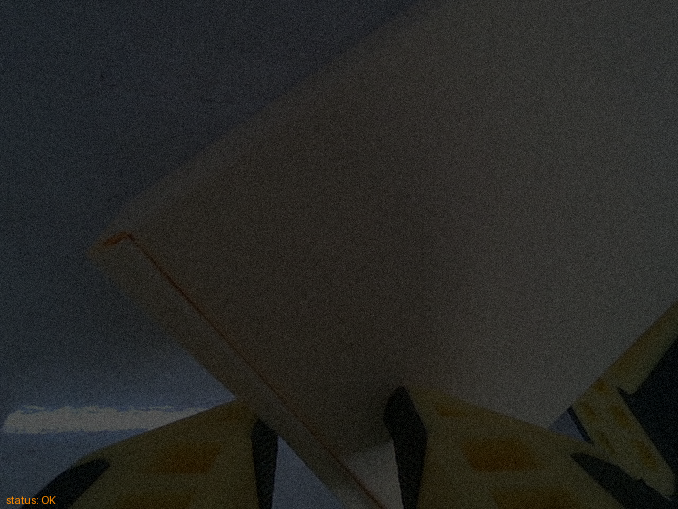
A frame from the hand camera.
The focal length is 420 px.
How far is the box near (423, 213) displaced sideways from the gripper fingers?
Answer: 0.7 in right.
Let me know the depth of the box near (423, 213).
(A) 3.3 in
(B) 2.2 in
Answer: A
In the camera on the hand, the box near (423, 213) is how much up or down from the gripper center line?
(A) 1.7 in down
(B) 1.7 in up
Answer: B
